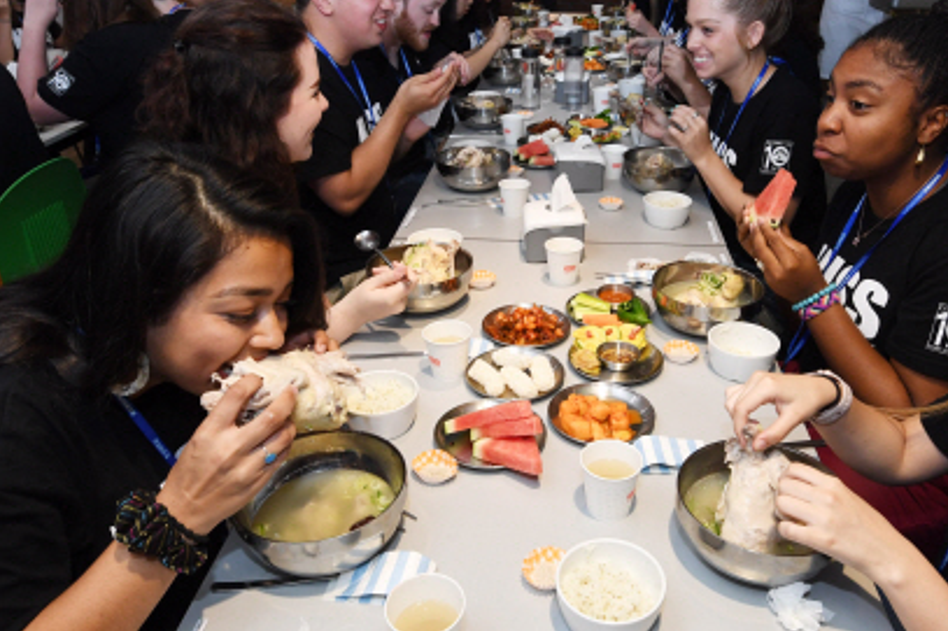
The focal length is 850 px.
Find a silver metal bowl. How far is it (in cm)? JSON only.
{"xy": [336, 546], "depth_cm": 77.5}
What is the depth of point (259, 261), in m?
0.81
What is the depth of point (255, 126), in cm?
122.7
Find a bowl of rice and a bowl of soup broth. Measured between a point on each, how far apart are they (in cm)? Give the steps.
Bowl of rice: pixel (609, 592), depth ≈ 77.5 cm
Bowl of soup broth: pixel (327, 506), depth ≈ 88.0 cm
Difference in the image plane ≈ 29.0 cm
Depth difference = 88.0 - 77.5 = 10.5 cm
Straight-line distance = √(difference in the image plane² + depth difference²) = √(29.0² + 10.5²) = 30.8 cm
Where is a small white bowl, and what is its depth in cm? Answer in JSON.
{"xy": [639, 573], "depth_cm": 79.2}
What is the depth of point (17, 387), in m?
0.71
